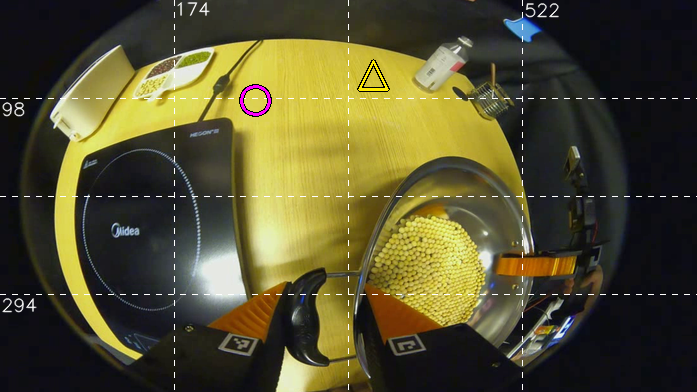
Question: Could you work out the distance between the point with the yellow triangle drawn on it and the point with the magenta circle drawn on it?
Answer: 22.9 cm

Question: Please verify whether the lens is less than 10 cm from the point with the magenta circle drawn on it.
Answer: no

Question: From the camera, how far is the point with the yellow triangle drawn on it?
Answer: 32.8 cm

